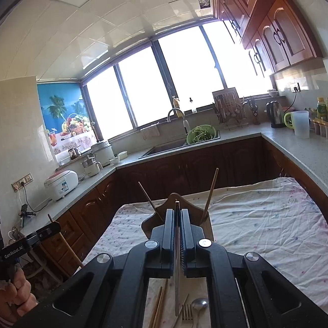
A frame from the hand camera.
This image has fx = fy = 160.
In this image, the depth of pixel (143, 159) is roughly 57.6 in.
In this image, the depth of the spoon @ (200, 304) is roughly 8.5 in.
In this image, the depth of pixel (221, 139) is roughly 47.7 in.
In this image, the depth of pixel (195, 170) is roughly 53.1 in.
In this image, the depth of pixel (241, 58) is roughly 56.0 in.
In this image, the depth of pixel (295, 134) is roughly 27.5 in.
